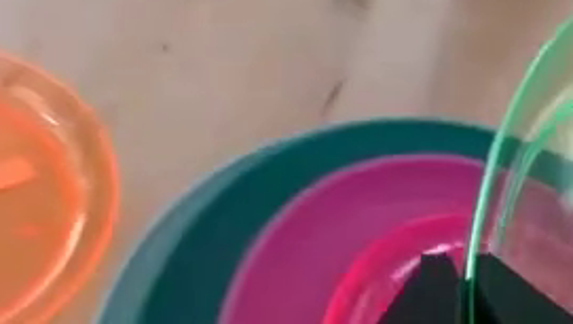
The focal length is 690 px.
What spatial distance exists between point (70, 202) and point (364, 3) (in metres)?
0.216

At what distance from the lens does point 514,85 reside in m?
0.394

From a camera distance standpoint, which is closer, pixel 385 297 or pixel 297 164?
pixel 385 297

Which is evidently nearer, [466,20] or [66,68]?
[66,68]

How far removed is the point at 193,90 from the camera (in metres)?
0.344

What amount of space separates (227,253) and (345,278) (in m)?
0.039

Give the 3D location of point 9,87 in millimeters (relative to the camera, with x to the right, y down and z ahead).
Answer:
(-118, -32, 319)

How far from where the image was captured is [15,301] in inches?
10.22

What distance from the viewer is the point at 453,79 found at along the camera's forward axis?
1.272 feet

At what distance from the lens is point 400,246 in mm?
223

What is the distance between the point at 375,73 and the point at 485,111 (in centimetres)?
6.5

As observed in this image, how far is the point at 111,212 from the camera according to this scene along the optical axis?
288 millimetres

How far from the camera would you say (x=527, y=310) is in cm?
8.0

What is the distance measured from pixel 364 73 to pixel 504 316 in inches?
12.06

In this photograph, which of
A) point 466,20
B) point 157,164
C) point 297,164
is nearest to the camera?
point 297,164

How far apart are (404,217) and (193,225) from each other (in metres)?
0.071

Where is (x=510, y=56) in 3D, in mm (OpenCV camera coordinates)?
(138, -65, 412)

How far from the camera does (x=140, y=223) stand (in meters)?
0.291

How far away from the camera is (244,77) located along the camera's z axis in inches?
14.08

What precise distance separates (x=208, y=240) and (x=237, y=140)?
109mm

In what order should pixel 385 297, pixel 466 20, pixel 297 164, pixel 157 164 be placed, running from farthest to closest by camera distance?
pixel 466 20 > pixel 157 164 > pixel 297 164 > pixel 385 297

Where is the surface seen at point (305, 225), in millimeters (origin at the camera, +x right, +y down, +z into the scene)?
(7, 20, 217)
